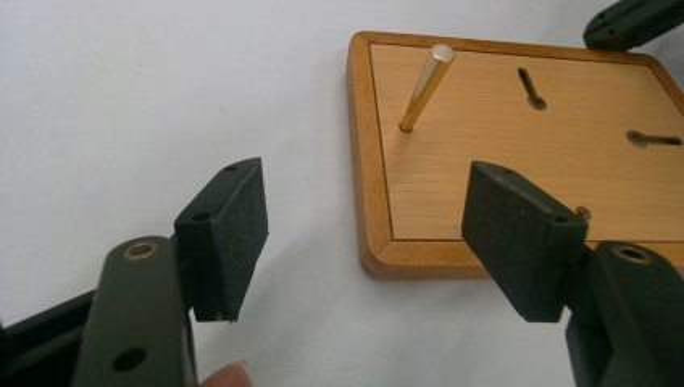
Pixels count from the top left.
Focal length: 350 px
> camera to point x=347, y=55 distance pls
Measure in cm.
Depth: 18.5 centimeters.
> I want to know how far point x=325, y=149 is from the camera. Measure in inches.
6.4 inches from the camera.
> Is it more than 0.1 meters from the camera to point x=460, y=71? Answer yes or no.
yes
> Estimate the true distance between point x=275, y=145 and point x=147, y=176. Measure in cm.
Somewhere around 5.5 centimeters.
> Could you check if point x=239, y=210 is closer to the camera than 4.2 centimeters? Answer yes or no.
no
